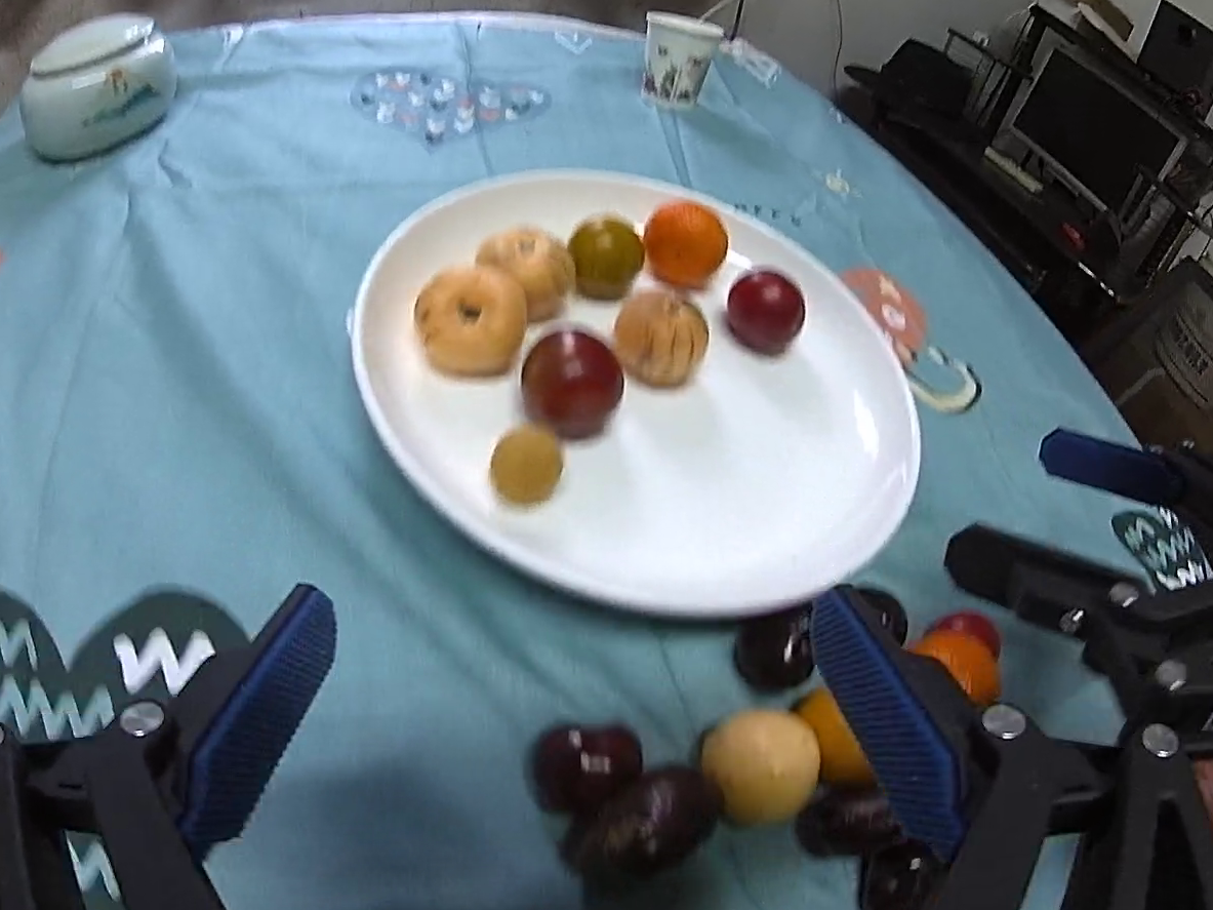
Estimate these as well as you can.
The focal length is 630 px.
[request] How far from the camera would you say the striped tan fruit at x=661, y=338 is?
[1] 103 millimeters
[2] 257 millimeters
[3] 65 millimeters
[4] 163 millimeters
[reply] [2]
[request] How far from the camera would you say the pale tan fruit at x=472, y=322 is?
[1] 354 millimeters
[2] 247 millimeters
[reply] [2]
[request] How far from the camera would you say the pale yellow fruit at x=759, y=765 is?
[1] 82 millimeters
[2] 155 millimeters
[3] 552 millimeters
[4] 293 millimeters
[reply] [2]
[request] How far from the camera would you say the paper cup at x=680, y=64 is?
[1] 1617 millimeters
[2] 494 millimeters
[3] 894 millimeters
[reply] [2]
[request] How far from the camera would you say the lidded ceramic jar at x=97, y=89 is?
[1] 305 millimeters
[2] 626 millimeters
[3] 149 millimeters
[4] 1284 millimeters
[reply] [1]
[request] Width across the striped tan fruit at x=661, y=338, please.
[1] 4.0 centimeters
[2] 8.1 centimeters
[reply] [1]
